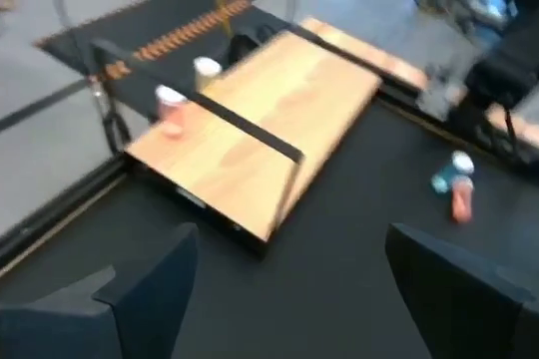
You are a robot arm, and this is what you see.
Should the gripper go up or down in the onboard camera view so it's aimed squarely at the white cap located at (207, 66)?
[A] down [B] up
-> B
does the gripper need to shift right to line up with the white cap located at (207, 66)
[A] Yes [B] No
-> B
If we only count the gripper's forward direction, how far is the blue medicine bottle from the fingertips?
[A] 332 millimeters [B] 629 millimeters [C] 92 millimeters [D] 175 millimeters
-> A
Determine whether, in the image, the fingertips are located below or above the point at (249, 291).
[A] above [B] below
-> A
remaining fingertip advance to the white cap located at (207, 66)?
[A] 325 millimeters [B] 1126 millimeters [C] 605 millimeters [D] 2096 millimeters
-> A
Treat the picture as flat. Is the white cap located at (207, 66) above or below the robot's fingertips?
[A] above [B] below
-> A
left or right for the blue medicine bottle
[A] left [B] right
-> B
